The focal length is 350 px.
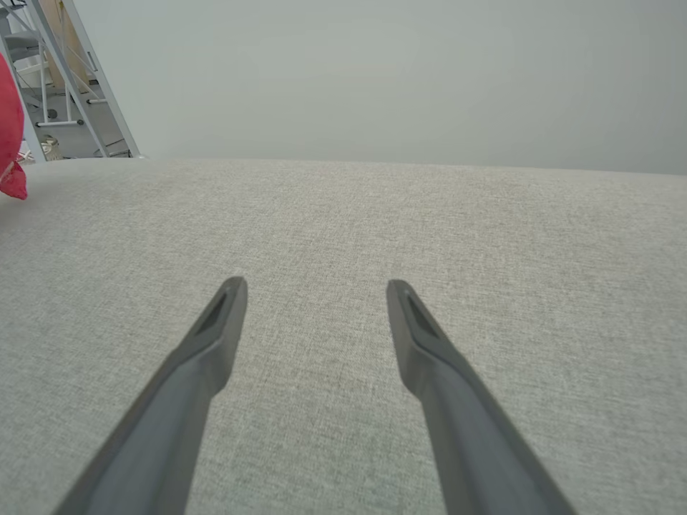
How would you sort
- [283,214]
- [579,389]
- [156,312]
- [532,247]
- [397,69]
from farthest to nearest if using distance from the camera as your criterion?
[397,69] > [283,214] > [532,247] > [156,312] > [579,389]

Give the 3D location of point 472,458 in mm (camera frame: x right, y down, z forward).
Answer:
(22, 35, 62)

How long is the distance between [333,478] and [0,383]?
0.183m

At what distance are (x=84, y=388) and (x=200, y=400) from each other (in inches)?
5.40

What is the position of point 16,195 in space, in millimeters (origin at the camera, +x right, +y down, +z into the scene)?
(-328, -63, 312)

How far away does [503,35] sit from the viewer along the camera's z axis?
17.12 inches

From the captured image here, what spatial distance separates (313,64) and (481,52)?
0.227m

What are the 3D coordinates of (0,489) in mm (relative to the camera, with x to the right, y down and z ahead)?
(-145, 100, 127)

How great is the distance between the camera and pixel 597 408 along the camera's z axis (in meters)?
0.145

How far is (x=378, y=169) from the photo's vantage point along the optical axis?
0.340 metres

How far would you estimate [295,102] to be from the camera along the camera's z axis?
0.559 m

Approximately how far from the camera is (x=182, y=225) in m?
0.265

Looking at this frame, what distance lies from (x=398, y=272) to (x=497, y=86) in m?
0.389

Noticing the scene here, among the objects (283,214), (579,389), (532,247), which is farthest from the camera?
(283,214)

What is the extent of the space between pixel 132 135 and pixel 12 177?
0.457m

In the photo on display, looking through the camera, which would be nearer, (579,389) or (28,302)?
(579,389)

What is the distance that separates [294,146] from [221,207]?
14.19 inches

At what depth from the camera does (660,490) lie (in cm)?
12.3

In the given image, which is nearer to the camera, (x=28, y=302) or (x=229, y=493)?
(x=229, y=493)

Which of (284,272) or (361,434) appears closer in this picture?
(361,434)

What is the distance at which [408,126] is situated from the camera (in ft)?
1.758

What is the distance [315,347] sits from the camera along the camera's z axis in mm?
171

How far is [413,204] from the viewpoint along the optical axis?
269 mm
